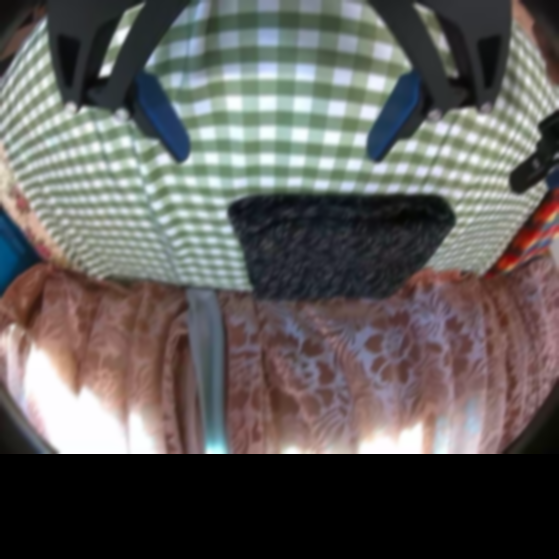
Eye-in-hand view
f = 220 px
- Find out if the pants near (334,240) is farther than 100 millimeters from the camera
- yep
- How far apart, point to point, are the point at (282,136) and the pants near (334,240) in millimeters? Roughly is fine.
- about 126 millimeters
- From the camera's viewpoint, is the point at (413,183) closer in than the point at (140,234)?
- yep
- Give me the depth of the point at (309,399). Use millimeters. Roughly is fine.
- about 280 millimeters
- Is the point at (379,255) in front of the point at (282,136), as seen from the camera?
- nope
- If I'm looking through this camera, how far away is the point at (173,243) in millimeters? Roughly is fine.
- about 306 millimeters
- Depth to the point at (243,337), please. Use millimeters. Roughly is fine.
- about 355 millimeters
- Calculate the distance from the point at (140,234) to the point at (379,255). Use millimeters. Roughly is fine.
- about 365 millimeters
